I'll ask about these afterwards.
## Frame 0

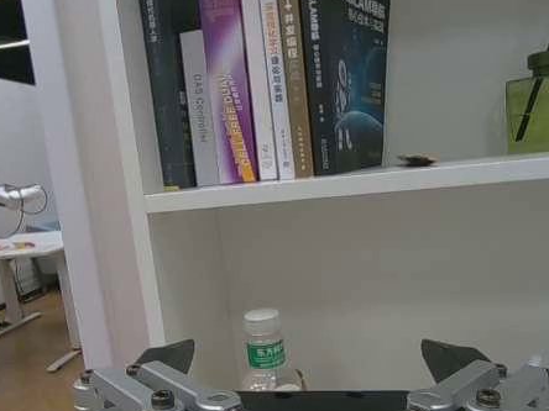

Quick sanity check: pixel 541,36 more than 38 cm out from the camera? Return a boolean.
True
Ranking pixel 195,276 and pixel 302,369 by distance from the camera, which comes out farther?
Pixel 302,369
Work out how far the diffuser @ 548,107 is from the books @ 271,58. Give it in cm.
About 33.3 cm
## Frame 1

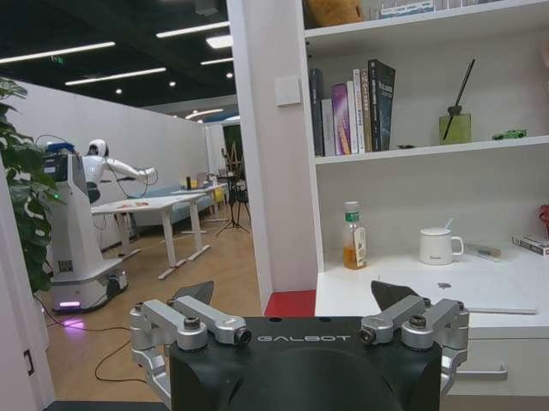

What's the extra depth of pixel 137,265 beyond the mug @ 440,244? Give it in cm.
About 289.5 cm
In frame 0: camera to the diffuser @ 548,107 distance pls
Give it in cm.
About 56.7 cm
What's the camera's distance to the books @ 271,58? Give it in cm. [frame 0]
About 49.4 cm
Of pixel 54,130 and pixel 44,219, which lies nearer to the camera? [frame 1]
Pixel 44,219
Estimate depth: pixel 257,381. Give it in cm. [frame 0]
About 49.3 cm
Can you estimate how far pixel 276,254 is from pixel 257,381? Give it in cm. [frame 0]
About 24.1 cm
